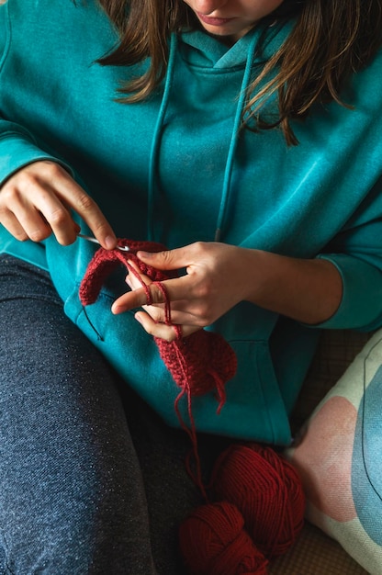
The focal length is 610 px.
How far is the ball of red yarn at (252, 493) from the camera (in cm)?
90.4
